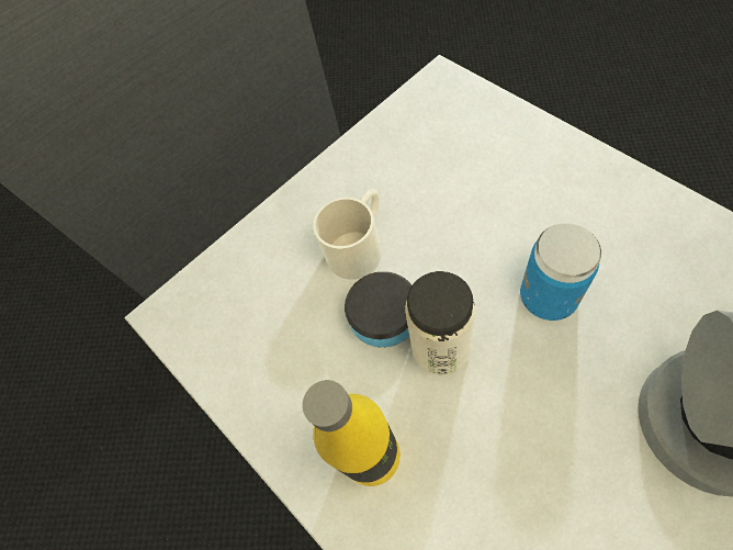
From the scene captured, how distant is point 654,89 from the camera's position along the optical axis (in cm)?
182.2

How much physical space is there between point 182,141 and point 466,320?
2.517ft

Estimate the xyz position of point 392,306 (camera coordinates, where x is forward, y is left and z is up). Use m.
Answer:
(0.564, -0.030, -0.036)

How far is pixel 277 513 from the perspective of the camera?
4.363ft

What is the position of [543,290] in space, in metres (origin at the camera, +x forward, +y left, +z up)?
(0.508, -0.184, -0.016)

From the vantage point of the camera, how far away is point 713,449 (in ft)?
1.445

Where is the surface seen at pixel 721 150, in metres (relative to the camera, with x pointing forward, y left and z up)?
(1.656, -1.226, 0.427)

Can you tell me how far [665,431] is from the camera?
46.2cm

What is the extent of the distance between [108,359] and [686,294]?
5.252 ft

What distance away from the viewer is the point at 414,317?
1.476ft

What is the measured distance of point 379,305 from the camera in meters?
0.566

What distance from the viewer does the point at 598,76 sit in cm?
189.1

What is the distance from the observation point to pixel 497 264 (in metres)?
0.609

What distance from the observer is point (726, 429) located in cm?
35.0

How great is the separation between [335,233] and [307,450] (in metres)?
0.263

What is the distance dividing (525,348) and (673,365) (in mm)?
147

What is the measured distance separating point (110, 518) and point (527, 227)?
1375 millimetres
